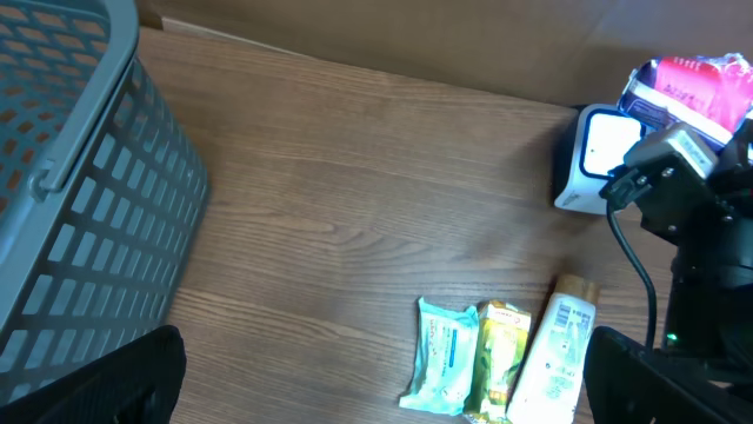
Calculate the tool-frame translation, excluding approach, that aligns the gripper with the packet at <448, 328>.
The alignment correction needed for the packet at <448, 328> in gripper coordinates is 83 mm right and 245 mm down.
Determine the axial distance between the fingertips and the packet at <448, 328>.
Depth-wise, along the approach, the packet at <448, 328> lies in front of the fingers by 272 mm.
